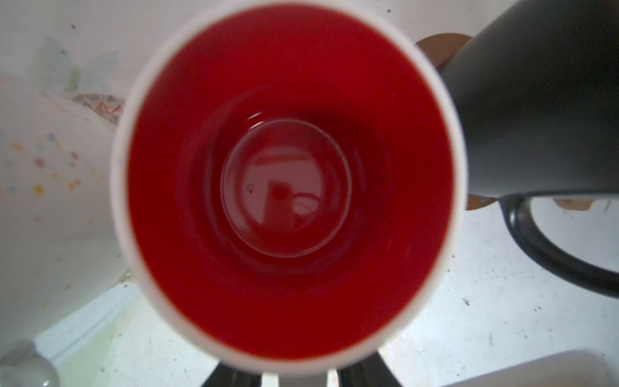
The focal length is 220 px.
Which way should I jog the tool to line it up with the black mug located at (536,100), left or right? Reply in plain English.
For alignment with the black mug located at (536,100), the direction of travel is right.

In the wrist-mounted camera's frame, is an up or a down shift needed to point at the black mug located at (536,100)? Reply in plain English.
In the gripper's camera frame, the direction toward the black mug located at (536,100) is up.

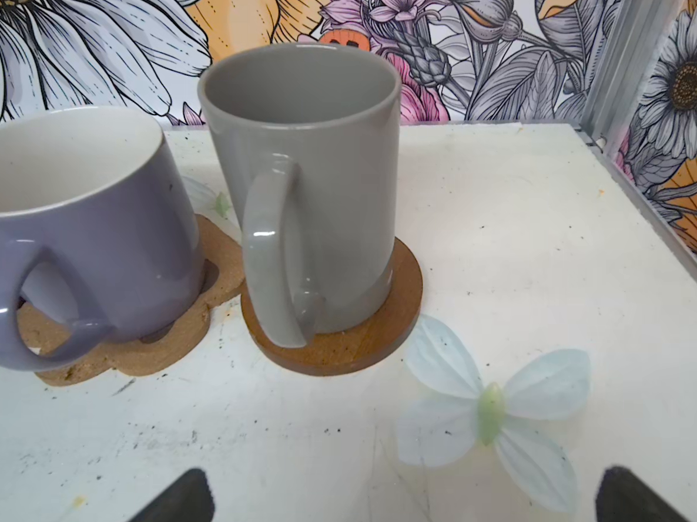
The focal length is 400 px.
Which way should I jog the tool to line it up with the lavender cup located at (84,233), left or right? Reply in plain English.
For alignment with the lavender cup located at (84,233), the direction of travel is left.

In the wrist-mounted camera's frame, is an up or a down shift needed to point at the lavender cup located at (84,233)? Reply in plain English.
In the gripper's camera frame, the direction toward the lavender cup located at (84,233) is up.

